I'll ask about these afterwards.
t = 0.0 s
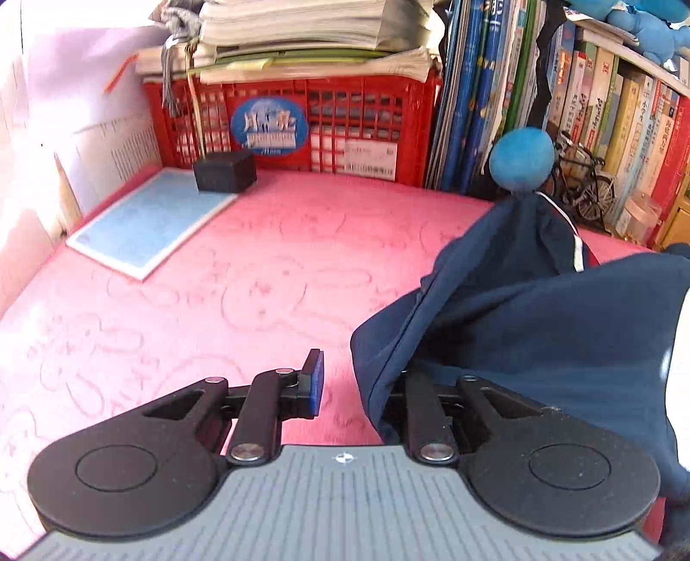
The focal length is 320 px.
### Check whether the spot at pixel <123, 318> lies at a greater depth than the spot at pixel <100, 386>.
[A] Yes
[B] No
[A]

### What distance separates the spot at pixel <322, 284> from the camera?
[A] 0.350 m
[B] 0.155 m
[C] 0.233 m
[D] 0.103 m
[C]

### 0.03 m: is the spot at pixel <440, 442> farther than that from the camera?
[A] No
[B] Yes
[B]

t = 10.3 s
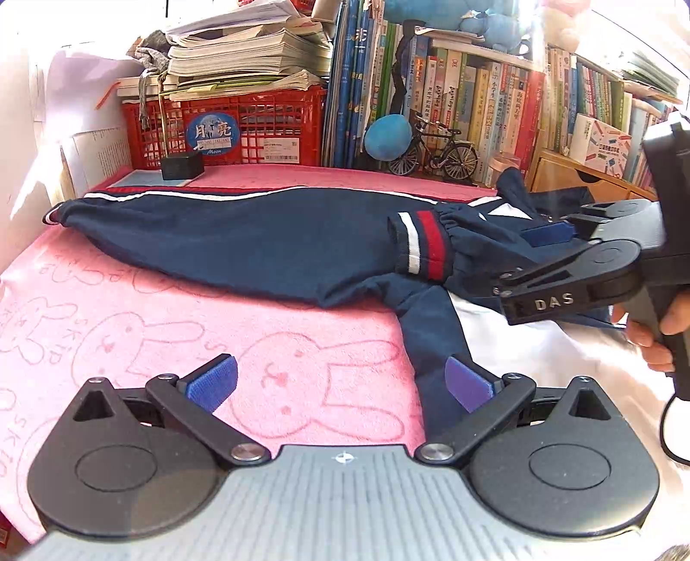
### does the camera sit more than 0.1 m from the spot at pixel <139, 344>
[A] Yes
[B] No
[A]

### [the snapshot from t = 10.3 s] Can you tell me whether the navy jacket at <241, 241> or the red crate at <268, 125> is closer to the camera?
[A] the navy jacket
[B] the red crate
[A]

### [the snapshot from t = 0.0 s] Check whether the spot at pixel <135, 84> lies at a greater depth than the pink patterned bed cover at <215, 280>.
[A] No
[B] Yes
[B]

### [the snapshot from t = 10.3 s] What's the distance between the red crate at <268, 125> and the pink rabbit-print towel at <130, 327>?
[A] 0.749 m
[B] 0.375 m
[B]

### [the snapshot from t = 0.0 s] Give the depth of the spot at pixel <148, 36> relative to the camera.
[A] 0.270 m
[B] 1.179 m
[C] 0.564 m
[A]

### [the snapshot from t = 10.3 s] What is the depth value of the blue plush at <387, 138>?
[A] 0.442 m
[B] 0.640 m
[A]

